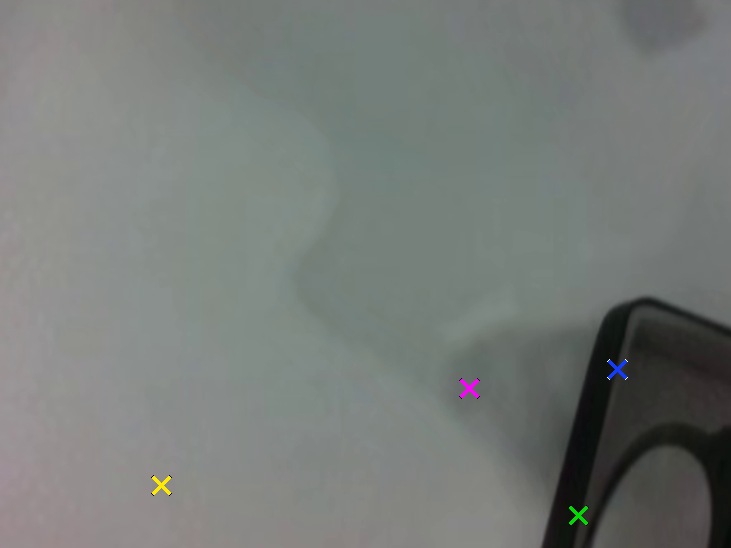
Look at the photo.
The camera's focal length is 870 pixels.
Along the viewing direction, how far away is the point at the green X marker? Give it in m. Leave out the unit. 0.262
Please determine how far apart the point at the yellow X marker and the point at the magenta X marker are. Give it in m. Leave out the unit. 0.095
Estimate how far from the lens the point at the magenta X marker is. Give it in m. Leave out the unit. 0.268
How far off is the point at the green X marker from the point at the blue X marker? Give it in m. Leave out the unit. 0.046
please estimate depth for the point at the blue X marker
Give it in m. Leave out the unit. 0.268
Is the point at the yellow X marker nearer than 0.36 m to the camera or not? Yes.
